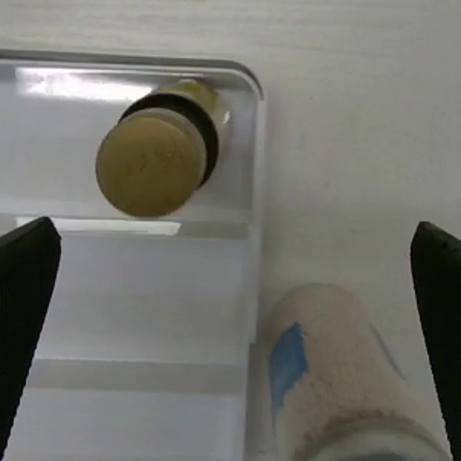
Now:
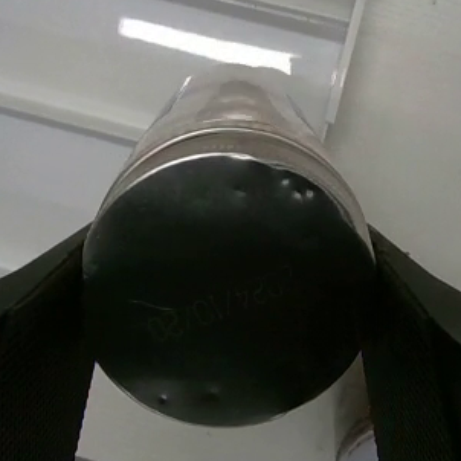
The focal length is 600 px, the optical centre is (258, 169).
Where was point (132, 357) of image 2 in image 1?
moved
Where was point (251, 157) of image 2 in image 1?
moved
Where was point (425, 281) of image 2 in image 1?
on the gripper
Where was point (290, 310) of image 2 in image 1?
moved
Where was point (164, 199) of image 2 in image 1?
moved
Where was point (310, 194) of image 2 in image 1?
moved
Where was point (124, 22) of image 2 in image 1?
hidden
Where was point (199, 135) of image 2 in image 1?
moved
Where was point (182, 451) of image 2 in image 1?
out of view
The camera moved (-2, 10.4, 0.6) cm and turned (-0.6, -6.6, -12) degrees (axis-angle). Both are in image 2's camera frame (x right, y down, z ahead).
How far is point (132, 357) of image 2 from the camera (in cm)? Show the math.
In image 1: it moved, so can't triangulate
Estimated depth ≈ 11.7 cm
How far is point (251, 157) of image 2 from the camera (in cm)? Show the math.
In image 1: it moved, so can't triangulate
Estimated depth ≈ 10.9 cm
